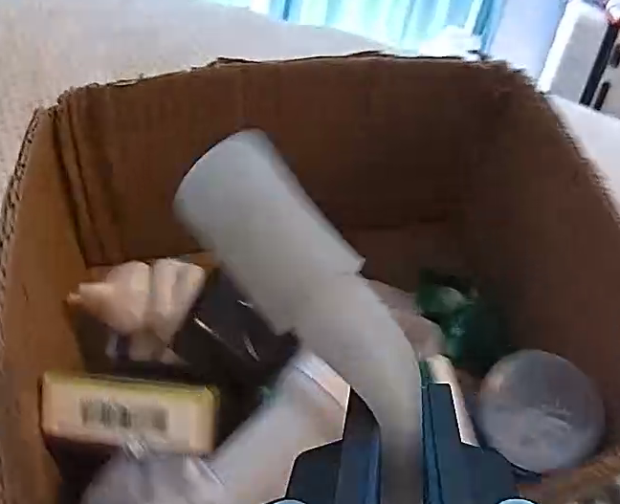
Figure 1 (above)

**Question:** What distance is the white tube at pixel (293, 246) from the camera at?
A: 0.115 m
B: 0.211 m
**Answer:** A: 0.115 m

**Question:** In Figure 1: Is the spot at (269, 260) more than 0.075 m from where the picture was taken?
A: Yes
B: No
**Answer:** A: Yes

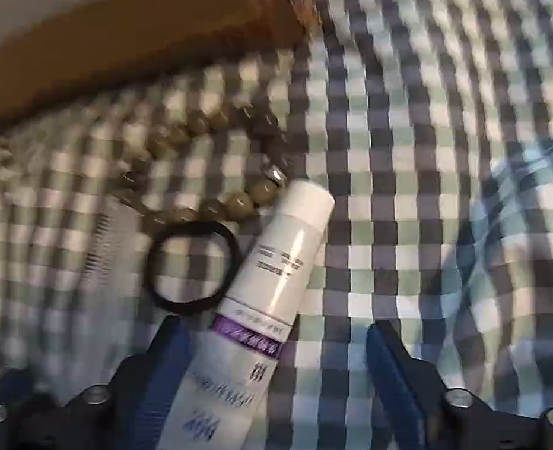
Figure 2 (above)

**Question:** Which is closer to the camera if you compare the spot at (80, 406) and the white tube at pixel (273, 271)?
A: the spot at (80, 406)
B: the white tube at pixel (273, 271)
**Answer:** A: the spot at (80, 406)

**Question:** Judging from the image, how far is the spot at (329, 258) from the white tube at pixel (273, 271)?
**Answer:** 0.027 m

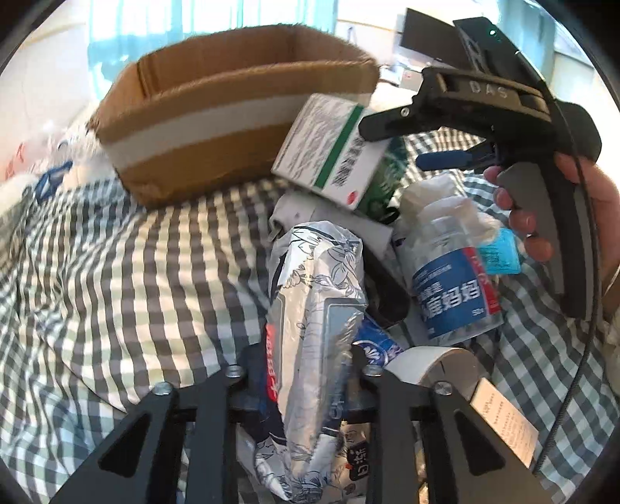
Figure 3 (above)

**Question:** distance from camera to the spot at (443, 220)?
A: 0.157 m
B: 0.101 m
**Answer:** A: 0.157 m

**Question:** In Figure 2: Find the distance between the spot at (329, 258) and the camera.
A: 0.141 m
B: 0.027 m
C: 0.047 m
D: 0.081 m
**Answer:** A: 0.141 m

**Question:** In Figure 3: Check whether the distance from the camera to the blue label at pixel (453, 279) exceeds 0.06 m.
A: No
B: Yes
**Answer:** B: Yes

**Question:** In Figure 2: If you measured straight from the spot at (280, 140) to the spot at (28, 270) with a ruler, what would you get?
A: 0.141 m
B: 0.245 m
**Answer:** A: 0.141 m

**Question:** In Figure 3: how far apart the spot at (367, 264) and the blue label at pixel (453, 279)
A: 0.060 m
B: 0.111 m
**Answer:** A: 0.060 m

